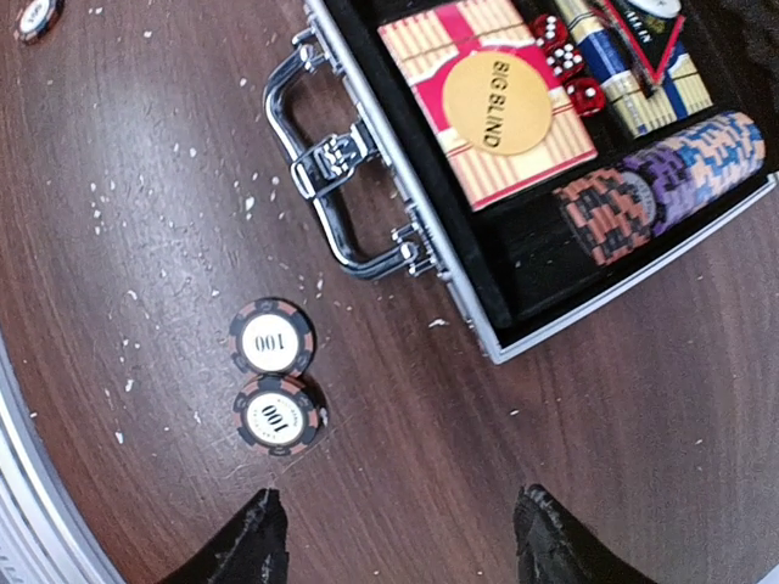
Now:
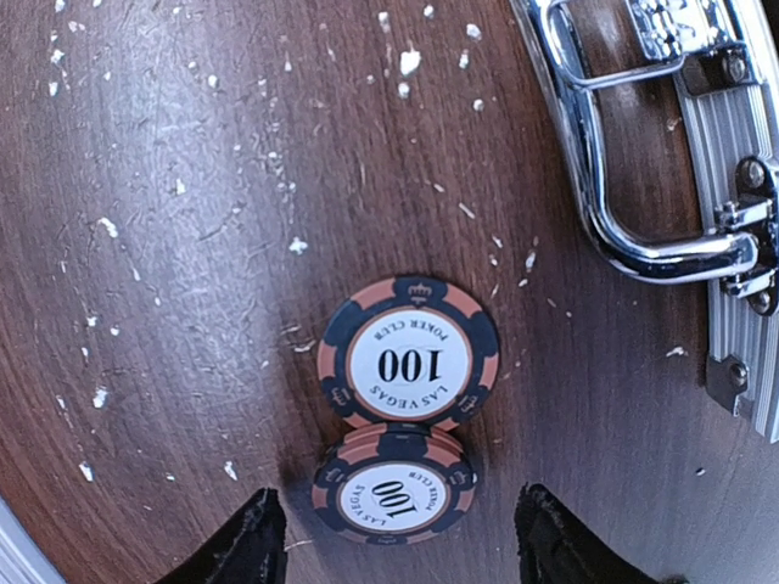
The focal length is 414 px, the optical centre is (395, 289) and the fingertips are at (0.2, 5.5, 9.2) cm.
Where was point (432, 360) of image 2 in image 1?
[279, 338]
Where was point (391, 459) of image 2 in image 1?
[265, 390]
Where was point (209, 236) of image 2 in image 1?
[178, 294]
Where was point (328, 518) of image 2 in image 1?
[244, 435]
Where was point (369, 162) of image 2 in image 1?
[238, 252]
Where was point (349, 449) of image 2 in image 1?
[246, 387]
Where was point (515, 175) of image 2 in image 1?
[304, 245]
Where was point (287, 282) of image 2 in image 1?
[212, 310]
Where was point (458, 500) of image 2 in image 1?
[309, 419]
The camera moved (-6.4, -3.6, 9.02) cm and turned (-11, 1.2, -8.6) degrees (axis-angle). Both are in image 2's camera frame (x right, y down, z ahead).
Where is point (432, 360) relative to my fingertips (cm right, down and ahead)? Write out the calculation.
Same point in image 1: (279, 338)
Lens distortion: small
Without the rotation = (279, 338) rotated by (11, -1.2, 8.6) degrees = (270, 240)
Disparity in x = 270 - 432 = -162 px
Pixels from centre = 270 - 395 = -125 px
Depth = (focal length * move right - pixels from centre * move ahead) / disparity = (414 * (-6.4) - (-125) * 9.02) / (-162) = (-2649.6 - (-1127.5)) / (-162) = -1522.1 / (-162) = 9.4 cm
Right of the camera = (x - centre x) * depth / focal length = (432 - 395) * 9.4 / 414 = 0.8 cm
Down from the camera = (y - centre y) * depth / focal length = (360 - 289) * 9.4 / 414 = 1.6 cm
From the fingertips = (right, down, depth) - fingertips = (0.8, 1.6, 9.4) - (0.2, 5.5, 9.2) = (0.6, -3.9, 0.2) cm
Between the fingers? no
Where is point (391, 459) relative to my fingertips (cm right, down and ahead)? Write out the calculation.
Same point in image 1: (265, 390)
Lens distortion: small
Without the rotation = (265, 390) rotated by (11, -1.2, 8.6) degrees = (251, 289)
Disparity in y = 289 - 459 = -170 px
Pixels from centre = 289 - 289 = 0 px
Depth = (focal length * move down - pixels from centre * move ahead) / disparity = (414 * (-3.6) - 0 * 9.02) / (-170) = (-1490.4 - 0) / (-170) = -1490.4 / (-170) = 8.8 cm
Right of the camera ~ -0.1 cm
Down from the camera ~ 3.8 cm
From the fingertips = (right, down, depth) - fingertips = (-0.1, 3.8, 8.8) - (0.2, 5.5, 9.2) = (-0.3, -1.7, -0.4) cm
Between the fingers? maybe
